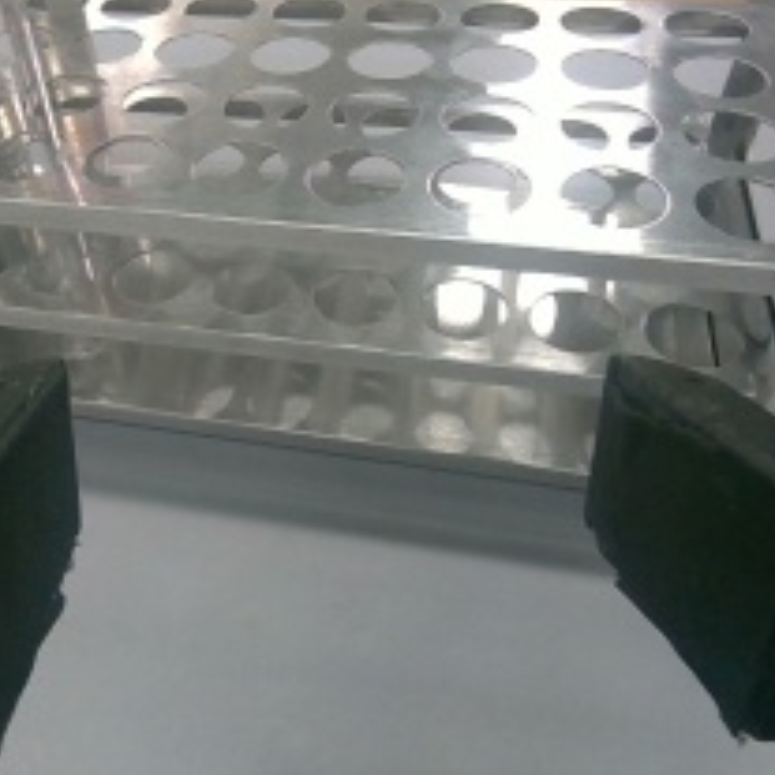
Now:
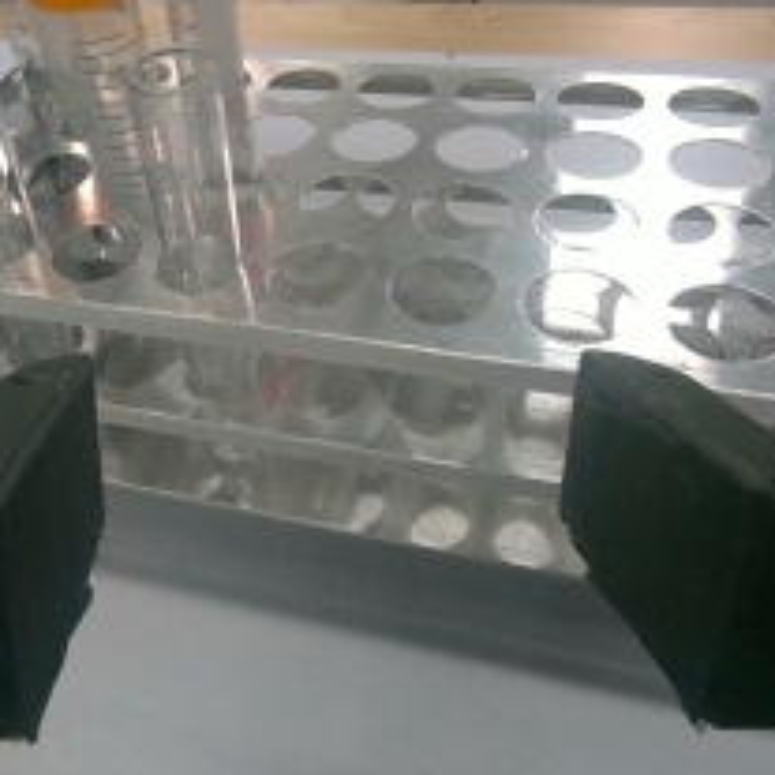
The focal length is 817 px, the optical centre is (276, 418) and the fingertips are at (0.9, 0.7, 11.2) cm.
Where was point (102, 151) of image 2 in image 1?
out of view
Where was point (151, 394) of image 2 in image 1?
[5, 290]
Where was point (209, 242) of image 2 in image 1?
[38, 136]
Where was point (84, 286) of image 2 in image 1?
out of view
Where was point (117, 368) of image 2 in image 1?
out of view
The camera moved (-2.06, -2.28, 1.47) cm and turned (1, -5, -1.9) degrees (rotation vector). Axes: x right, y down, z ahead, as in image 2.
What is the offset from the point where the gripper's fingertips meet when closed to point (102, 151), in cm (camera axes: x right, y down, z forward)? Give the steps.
Same point in image 1: out of view, so can't triangulate
Depth by eye ≈ 16.3 cm
Right of the camera = (x - centre x) * depth / focal length = (102 - 276) * 16.3 / 817 = -3.5 cm
Down from the camera = (y - centre y) * depth / focal length = (151 - 418) * 16.3 / 817 = -5.3 cm
Offset = (right, down, depth) - fingertips = (-3.5, -5.3, 16.3) - (0.9, 0.7, 11.2) = (-4.4, -6.0, 5.1) cm
Between the fingers? no
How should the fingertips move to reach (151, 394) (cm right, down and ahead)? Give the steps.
Same point in image 1: (5, 290)
Lens distortion: small
With the camera's turn undone = (5, 290) rotated by (-1, 5, 1.9) degrees = (87, 300)
Parallax in y = 300 - 394 = -94 px
Pixels from centre = 300 - 418 = -118 px
Depth = (focal length * move down - pixels from centre * move ahead) / parallax = (817 * (-2.28) - (-118) * 1.47) / (-94) = (-1862.76 - (-173.46)) / (-94) = -1689.3 / (-94) = 18.0 cm
Right of the camera = (x - centre x) * depth / focal length = (151 - 276) * 18.0 / 817 = -2.8 cm
Down from the camera = (y - centre y) * depth / focal length = (394 - 418) * 18.0 / 817 = -0.5 cm
Offset = (right, down, depth) - fingertips = (-2.8, -0.5, 18.0) - (0.9, 0.7, 11.2) = (-3.7, -1.2, 6.8) cm
Between the fingers? no
